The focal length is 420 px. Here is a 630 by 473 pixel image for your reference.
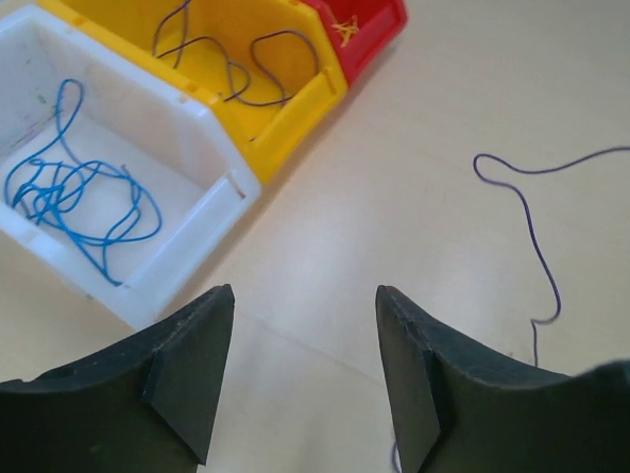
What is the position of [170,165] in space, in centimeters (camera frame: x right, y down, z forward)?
(-10.6, -5.2, 30.8)

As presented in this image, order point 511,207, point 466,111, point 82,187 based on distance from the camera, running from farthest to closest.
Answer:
1. point 466,111
2. point 511,207
3. point 82,187

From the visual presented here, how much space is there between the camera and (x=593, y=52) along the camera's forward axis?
0.469 metres

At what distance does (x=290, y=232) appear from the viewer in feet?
1.007

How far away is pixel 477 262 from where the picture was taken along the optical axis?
0.319 meters

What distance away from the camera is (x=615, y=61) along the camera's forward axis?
468mm

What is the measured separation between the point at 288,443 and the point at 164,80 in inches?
9.02

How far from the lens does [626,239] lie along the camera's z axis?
1.156 feet

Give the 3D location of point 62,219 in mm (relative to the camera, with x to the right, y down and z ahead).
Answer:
(-167, -11, 275)

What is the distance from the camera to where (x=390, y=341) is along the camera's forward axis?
119 mm

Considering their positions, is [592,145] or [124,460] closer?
[124,460]

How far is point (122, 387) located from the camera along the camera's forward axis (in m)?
0.067

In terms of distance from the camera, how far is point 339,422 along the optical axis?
252 mm

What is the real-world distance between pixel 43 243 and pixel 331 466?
197mm

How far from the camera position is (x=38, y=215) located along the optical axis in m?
0.275

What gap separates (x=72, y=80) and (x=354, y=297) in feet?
0.802

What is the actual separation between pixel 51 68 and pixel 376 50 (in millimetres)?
251

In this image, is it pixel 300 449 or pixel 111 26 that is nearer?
pixel 300 449

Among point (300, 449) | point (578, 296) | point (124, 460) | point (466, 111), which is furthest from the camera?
point (466, 111)

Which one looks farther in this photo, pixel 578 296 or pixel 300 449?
pixel 578 296

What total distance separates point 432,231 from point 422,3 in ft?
0.943

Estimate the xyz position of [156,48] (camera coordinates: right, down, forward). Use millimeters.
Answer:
(-131, -155, 347)
